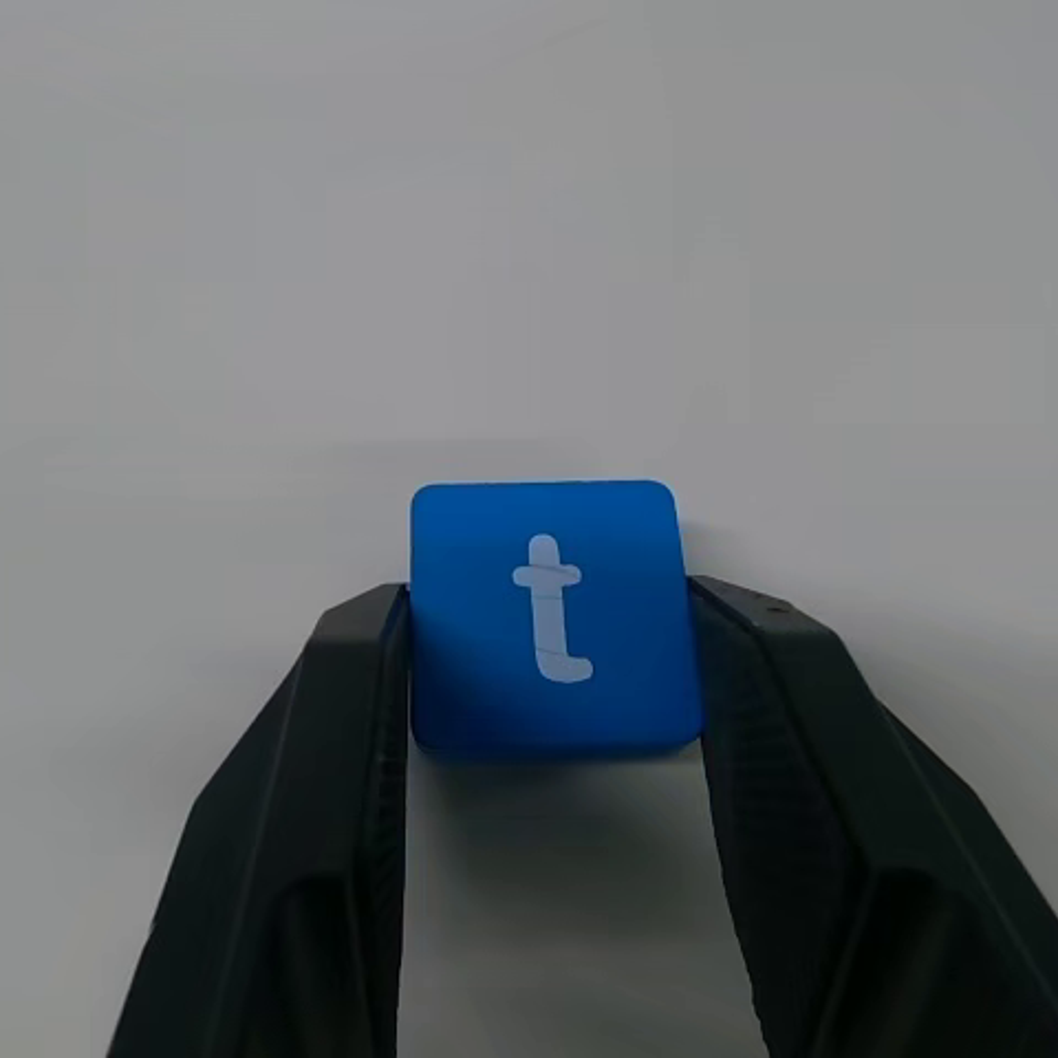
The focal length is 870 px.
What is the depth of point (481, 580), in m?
0.096
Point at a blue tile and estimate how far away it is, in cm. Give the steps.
Location: (547, 589)
Edge pixels: (551, 482), (558, 756)
Span in the image = sqrt((558 - 551)^2 + (756 - 482)^2) = 274 px
Real span: about 3.1 cm
Distance from the camera = focal length * real span / span in the image = 870 * 3.1 / 274 = 9.8 cm
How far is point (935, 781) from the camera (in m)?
0.064
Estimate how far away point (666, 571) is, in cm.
9.6
